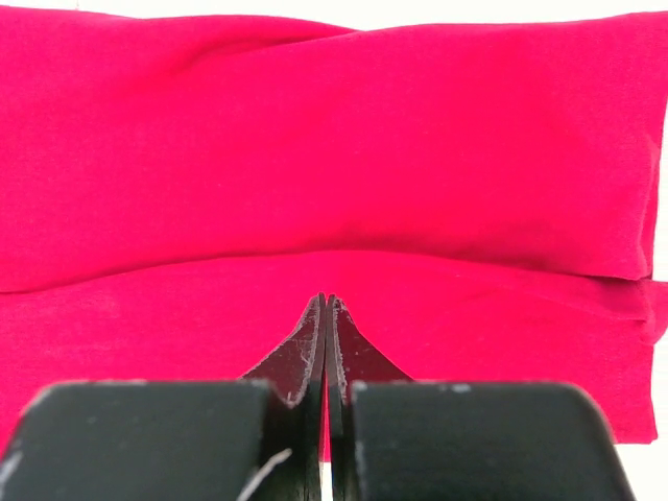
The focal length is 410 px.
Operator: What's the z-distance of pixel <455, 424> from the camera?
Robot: About 32 millimeters
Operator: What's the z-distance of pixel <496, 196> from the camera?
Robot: About 190 millimeters
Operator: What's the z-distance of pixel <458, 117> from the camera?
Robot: About 184 millimeters
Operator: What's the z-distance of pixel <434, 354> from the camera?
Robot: About 198 millimeters
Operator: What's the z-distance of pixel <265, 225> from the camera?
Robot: About 185 millimeters
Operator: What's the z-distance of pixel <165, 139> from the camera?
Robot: About 178 millimeters
